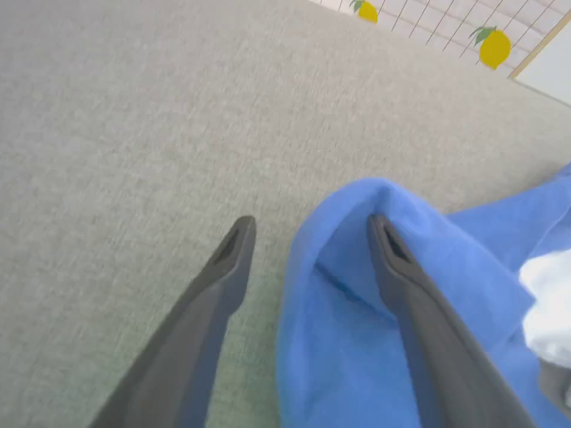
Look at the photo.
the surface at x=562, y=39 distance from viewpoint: 73.5 cm
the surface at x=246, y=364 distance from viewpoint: 11.9 cm
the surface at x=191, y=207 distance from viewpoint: 14.4 cm
